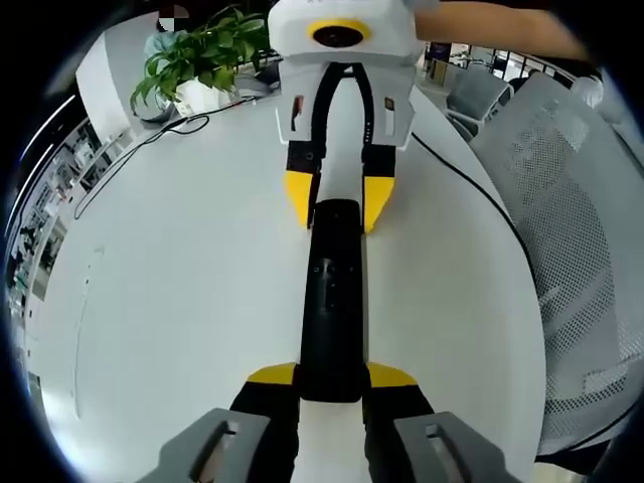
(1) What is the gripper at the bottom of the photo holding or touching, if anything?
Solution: It is holding one end of a long black object that looks like a remote.
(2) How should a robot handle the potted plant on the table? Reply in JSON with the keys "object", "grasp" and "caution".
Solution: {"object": "potted plant", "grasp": "hold the white pot rather than the leaves", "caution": "keep it upright and move it slowly so it does not tip or spill"}
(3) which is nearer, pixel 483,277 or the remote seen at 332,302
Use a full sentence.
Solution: When pixel 483,277 and the remote seen at 332,302 are compared by distance to the camera, the closer is the remote seen at 332,302.
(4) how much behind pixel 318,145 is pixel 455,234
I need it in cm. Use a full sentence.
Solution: Compared with pixel 318,145, pixel 455,234 is farther from the lens by 4.5 centimeters.
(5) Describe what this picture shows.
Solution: Two grippers with yellow-and-black fingers meet at a long black object above a white table, with a leafy potted plant, cables and a grey mesh chair around it.
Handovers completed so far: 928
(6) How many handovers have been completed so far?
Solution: 928 handovers
